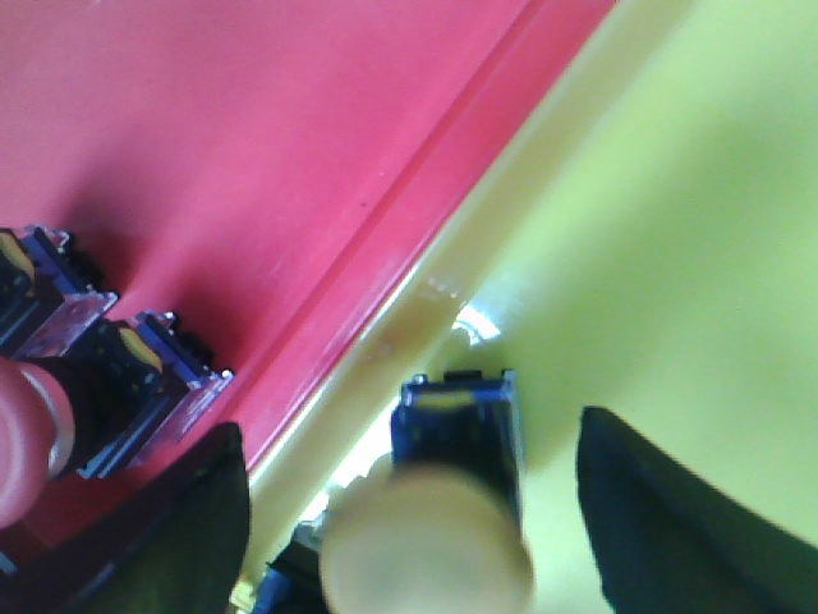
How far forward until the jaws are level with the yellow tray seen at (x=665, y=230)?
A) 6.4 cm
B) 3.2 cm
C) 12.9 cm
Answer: A
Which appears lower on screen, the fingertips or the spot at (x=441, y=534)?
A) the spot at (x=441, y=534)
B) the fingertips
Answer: A
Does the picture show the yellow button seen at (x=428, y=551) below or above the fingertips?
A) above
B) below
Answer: B
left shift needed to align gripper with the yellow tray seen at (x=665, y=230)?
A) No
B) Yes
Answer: A
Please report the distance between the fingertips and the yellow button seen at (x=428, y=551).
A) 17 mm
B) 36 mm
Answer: A
